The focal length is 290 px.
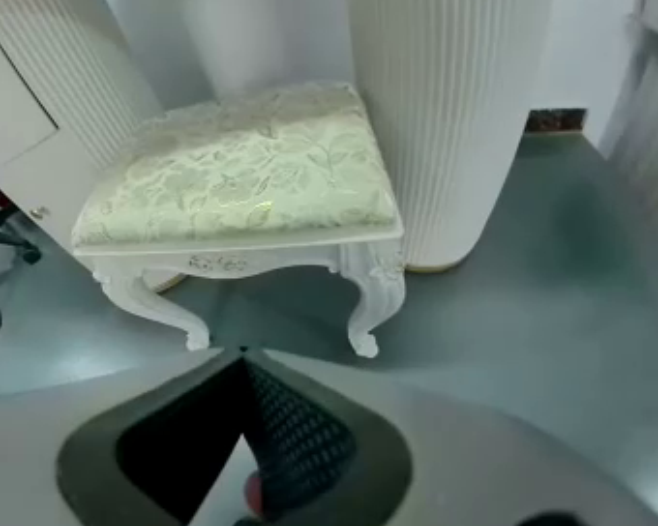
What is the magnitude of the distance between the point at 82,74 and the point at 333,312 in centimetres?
62.4

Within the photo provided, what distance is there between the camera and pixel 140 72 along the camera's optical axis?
0.393 m

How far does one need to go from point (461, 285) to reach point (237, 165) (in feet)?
1.809

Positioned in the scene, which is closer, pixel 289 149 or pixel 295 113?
pixel 289 149

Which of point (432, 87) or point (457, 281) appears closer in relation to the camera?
point (432, 87)

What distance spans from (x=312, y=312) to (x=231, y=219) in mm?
431

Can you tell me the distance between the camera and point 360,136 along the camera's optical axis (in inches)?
10.55

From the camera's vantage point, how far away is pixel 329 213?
0.213 metres

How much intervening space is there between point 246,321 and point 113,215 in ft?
1.391

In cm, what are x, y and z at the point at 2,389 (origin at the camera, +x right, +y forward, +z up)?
(-88.7, 50.0, -43.7)

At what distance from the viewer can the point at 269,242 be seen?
0.211 meters

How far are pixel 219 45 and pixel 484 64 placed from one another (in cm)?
63.0

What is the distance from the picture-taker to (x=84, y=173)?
1.123ft

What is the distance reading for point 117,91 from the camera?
33.1cm

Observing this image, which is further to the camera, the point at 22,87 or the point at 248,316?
the point at 248,316

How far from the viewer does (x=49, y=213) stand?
0.350 m

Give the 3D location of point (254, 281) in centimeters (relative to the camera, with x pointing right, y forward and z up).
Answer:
(-16.8, 66.2, -4.5)

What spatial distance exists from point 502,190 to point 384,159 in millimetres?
494

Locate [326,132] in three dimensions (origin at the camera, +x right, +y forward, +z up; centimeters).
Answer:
(0.1, 26.8, 12.5)

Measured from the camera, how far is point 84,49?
24.9 cm

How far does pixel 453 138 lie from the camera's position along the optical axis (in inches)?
14.80
